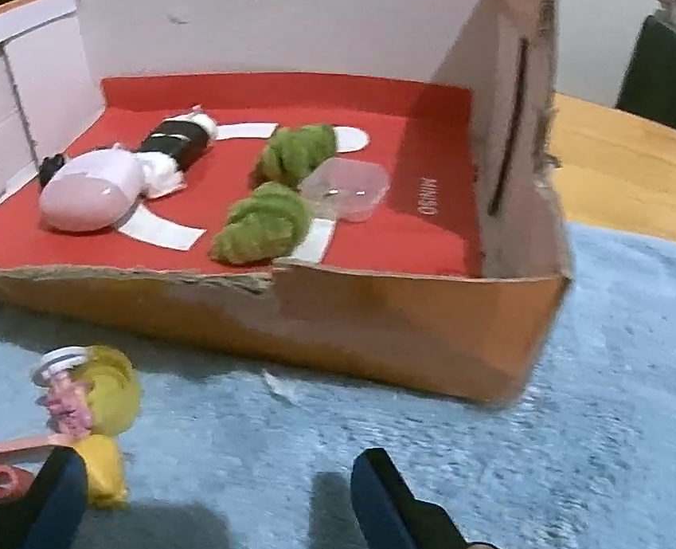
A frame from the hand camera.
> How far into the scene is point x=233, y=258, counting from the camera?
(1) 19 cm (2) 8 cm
1
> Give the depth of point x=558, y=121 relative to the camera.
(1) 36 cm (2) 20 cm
1
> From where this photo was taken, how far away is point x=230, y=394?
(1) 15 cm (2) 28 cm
1
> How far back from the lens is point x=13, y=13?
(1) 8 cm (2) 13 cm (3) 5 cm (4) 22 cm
4
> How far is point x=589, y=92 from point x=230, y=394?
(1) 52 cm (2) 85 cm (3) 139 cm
3
